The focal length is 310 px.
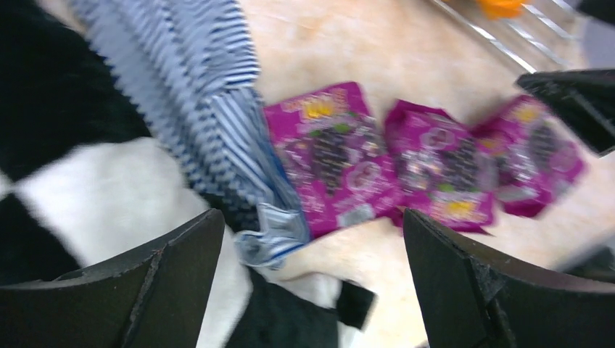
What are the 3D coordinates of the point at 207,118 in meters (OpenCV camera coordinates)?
(-0.113, -0.059, 0.333)

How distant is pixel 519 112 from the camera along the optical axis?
1.427 feet

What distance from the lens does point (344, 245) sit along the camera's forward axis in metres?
0.394

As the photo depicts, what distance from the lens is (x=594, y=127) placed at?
0.220m

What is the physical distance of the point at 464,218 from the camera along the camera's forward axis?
389 millimetres

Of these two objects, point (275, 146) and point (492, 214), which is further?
point (492, 214)

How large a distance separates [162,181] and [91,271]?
0.142 m

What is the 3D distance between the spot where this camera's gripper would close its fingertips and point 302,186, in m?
0.175

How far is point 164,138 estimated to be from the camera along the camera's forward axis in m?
0.320

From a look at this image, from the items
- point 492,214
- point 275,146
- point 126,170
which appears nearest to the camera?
point 126,170

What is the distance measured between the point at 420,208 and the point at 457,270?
0.290 metres

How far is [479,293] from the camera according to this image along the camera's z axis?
0.267 feet

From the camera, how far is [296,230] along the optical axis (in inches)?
12.46

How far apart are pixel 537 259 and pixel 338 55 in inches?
17.25

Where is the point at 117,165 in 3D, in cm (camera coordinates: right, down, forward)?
(-12.1, -0.5, 19.2)

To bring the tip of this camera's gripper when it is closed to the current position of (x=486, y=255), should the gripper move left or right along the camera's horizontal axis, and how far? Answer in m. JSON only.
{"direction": "right", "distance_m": 0.050}

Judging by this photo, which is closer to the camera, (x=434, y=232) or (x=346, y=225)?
(x=434, y=232)

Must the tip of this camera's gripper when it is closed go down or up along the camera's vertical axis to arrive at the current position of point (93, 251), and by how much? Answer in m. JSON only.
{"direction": "down", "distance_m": 0.022}

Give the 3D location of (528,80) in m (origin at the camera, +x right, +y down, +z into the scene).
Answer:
(0.162, -0.071, 0.233)

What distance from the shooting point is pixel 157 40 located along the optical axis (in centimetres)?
32.1

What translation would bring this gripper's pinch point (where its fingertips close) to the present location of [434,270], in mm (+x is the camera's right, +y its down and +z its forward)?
(43, 15, -39)

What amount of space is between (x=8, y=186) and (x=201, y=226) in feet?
0.394

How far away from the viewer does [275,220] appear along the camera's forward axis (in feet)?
1.030

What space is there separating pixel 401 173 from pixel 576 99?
19.1 centimetres

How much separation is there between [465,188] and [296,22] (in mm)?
308

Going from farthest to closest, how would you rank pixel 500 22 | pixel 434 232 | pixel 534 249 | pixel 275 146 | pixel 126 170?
pixel 500 22, pixel 534 249, pixel 275 146, pixel 126 170, pixel 434 232

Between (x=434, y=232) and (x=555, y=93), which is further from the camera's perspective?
(x=555, y=93)
